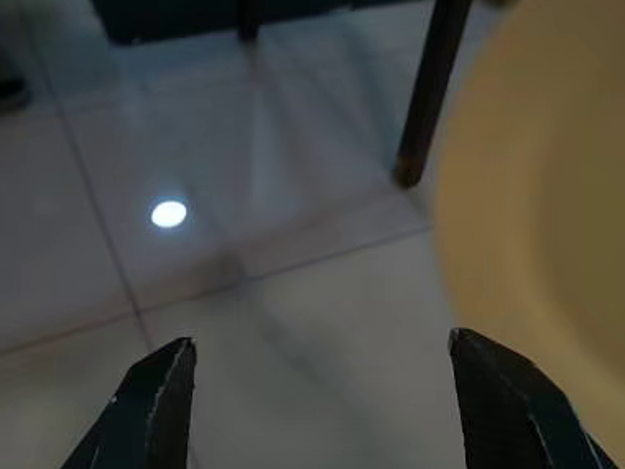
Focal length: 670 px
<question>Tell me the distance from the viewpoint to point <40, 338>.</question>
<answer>868 millimetres</answer>
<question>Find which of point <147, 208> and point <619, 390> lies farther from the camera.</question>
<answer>point <147, 208></answer>
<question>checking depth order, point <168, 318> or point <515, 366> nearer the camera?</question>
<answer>point <515, 366></answer>
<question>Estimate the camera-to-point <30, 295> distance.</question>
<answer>909 millimetres</answer>
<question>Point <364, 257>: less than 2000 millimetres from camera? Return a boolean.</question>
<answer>true</answer>
